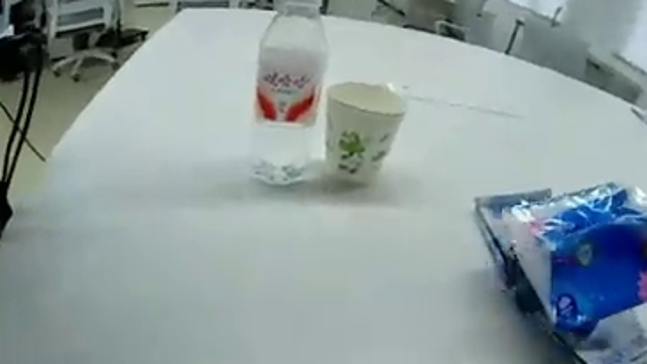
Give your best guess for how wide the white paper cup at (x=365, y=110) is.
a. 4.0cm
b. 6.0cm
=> b
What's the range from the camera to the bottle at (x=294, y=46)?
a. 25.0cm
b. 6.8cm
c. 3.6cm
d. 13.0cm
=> a
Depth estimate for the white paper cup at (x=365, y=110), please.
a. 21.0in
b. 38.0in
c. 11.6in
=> c
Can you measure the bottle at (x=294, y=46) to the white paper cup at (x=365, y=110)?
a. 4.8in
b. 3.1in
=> b
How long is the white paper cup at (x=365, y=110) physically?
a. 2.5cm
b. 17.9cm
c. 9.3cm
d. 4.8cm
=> c
